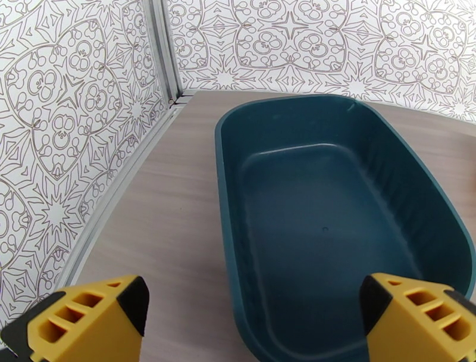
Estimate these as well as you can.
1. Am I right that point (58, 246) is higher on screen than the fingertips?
Yes.
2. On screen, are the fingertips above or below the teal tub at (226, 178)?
In the 2D image, the fingertips are below the teal tub at (226, 178).
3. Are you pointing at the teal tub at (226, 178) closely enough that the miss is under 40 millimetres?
Yes.
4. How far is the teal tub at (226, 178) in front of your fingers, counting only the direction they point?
Counting only the direction the gripper points, the teal tub at (226, 178) is ahead of the jaw tips by 102 millimetres.
